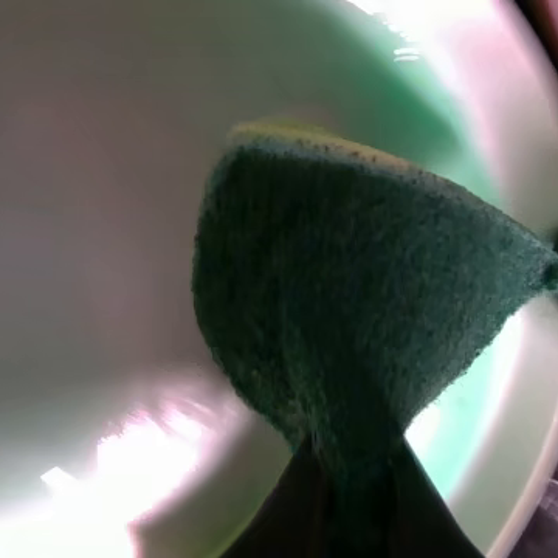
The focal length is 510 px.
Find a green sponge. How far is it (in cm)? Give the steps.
Location: (351, 279)
Endpoints: (200, 208), (443, 391)
Apparent span = √((443 − 200)² + (391 − 208)²) = 304 px
Real span ≈ 5.3 cm
Distance from the camera = focal length × real span ÷ apparent span = 510 × 5.3 ÷ 304 = 8.9 cm
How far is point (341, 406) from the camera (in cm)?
8.4
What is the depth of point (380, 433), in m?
0.084
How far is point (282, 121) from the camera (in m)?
0.102
